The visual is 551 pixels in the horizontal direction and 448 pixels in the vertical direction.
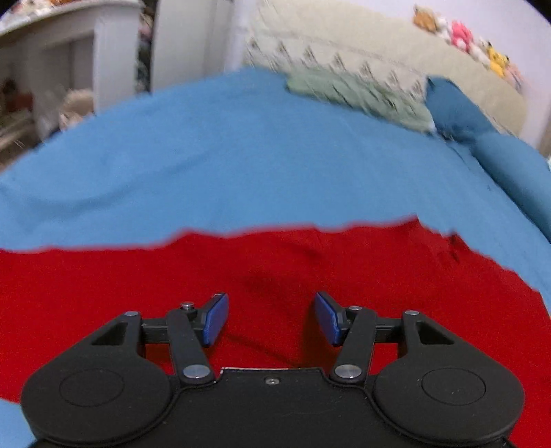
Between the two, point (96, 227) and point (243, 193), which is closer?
point (96, 227)

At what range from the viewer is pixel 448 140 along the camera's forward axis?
0.962 metres

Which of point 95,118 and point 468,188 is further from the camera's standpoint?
point 468,188

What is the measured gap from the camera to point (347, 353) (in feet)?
0.233

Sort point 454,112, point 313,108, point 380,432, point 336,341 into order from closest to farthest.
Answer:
1. point 380,432
2. point 336,341
3. point 313,108
4. point 454,112

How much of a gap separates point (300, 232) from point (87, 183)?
0.800 feet

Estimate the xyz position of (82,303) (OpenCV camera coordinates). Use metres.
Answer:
(-0.131, 0.043, 0.137)

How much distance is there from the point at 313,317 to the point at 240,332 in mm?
52

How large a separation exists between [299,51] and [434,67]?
787 mm

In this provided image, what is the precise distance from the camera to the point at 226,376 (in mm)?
61

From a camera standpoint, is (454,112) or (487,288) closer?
(487,288)

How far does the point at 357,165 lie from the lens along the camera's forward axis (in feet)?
1.359

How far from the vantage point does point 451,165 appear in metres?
0.633

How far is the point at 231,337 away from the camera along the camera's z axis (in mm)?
151

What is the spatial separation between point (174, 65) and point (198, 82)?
1.265ft

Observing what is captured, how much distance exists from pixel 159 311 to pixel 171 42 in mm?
1132

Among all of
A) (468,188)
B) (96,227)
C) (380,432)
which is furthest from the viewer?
(468,188)

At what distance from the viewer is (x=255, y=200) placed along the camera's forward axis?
0.898 ft

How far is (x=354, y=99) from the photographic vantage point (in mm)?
879

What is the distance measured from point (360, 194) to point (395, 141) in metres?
0.441

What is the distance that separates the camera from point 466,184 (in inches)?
20.90

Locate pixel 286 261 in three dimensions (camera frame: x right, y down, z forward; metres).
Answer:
(0.012, 0.017, 0.206)

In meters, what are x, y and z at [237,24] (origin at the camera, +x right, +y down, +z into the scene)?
(-0.224, -1.370, 1.188)
